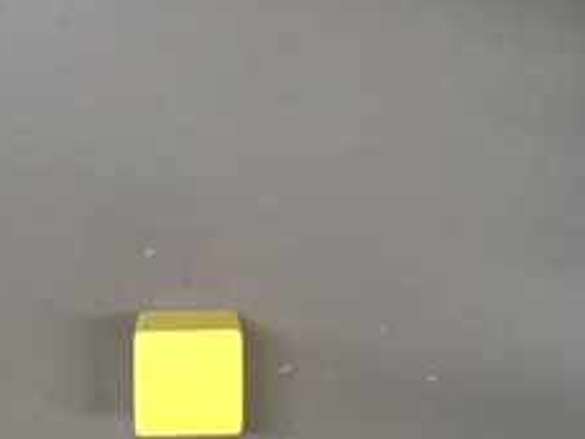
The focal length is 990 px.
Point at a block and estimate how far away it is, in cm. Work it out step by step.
Location: (187, 353)
Opposite edges: (134, 373), (243, 373)
Size in pixels = 243 - 134 = 109 px
True size ~ 5.0 cm
Distance from the camera = focal length * true size / size in pixels = 990 * 5.0 / 109 = 45.4 cm
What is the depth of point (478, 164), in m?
0.490
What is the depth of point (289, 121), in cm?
49.2
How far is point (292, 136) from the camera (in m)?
0.492
